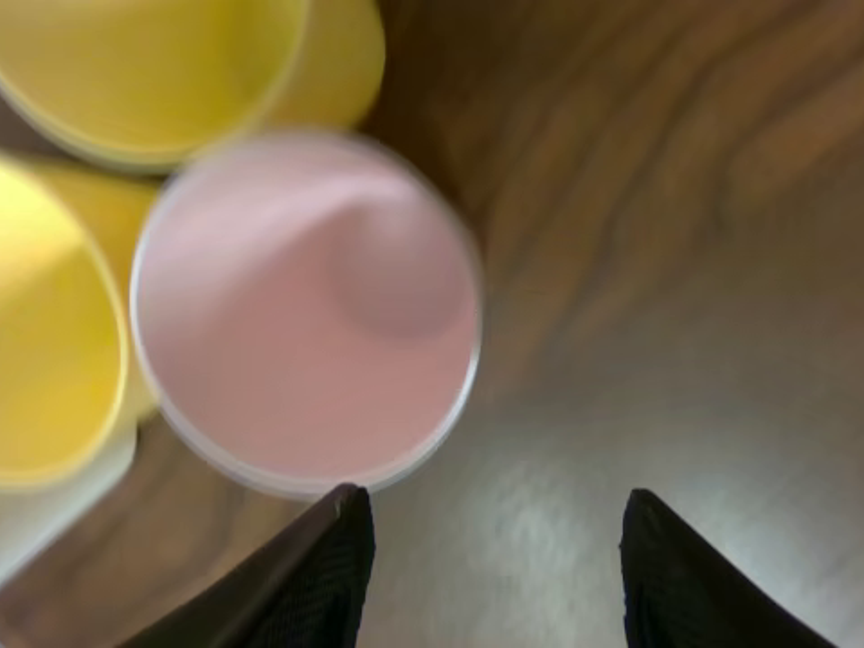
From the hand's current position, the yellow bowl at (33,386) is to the left.
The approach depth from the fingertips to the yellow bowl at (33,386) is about 56 mm.
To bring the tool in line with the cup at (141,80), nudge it left.
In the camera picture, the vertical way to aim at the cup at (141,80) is up.
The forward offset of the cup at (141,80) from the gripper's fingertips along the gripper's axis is 83 mm.
